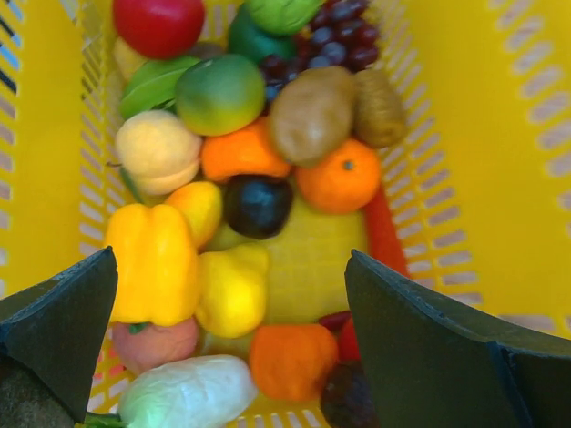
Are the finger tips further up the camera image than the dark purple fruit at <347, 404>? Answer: Yes.
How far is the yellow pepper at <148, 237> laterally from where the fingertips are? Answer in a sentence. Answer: With respect to the gripper tips, the lateral displacement of the yellow pepper at <148, 237> is 5.6 cm to the left.
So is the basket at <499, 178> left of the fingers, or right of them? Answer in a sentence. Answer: The side of the gripper that the basket at <499, 178> is on is the right.
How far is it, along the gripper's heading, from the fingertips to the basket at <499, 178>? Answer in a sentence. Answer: The remaining forward travel before the fingers are even with the basket at <499, 178> is 8.8 cm.
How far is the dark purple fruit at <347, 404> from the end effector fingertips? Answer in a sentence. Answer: The distance from the fingertips to the dark purple fruit at <347, 404> is 16.3 cm.
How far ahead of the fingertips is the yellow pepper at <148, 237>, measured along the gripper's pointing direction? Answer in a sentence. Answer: The gripper's remaining advance to be level with the yellow pepper at <148, 237> is 7.1 cm.
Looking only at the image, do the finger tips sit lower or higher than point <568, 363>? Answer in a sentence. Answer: The finger tips are higher in the image.
